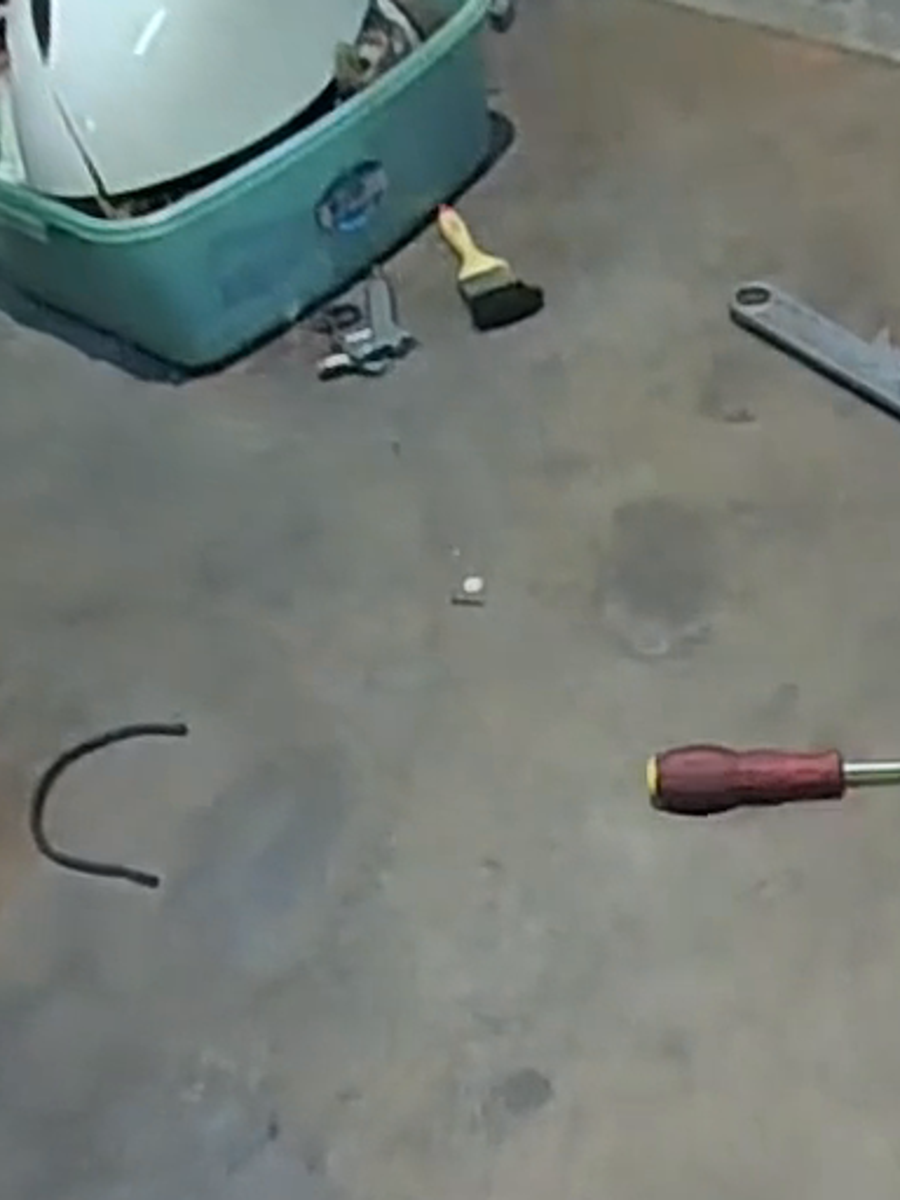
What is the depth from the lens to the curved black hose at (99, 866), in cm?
93.7
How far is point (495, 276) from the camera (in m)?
1.28
